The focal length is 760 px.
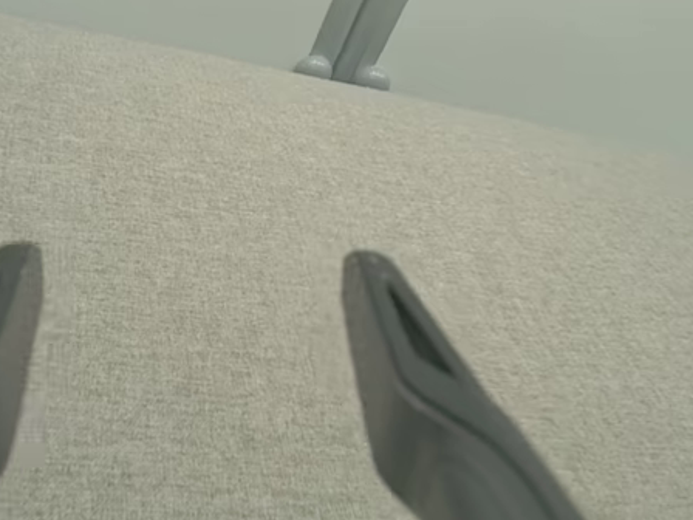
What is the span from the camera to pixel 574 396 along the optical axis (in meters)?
0.283

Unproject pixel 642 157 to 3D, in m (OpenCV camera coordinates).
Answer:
(0.177, -0.064, 0.516)

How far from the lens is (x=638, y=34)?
813 mm

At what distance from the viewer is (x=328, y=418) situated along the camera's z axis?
229mm

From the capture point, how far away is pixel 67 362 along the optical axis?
0.203 m

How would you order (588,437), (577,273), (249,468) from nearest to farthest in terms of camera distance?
1. (249,468)
2. (588,437)
3. (577,273)

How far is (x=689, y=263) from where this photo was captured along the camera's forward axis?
0.399m

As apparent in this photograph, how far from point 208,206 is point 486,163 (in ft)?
0.582

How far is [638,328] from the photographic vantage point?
333mm

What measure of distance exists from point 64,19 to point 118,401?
0.525 meters

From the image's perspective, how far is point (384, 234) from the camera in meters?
0.310

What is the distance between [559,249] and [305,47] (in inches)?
16.95

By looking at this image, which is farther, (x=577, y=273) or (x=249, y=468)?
(x=577, y=273)

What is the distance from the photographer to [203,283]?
9.75 inches

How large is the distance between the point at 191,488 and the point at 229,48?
566mm

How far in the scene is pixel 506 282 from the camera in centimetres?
31.8

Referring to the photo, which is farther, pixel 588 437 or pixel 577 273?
pixel 577 273

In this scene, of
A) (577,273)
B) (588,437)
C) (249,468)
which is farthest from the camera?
(577,273)

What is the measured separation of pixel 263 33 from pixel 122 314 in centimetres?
52.4

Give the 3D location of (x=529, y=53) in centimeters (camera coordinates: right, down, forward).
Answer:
(17.4, -20.4, 79.7)

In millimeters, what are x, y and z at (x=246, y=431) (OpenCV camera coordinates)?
(-28, 48, 214)

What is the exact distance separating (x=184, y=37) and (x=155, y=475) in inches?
21.79
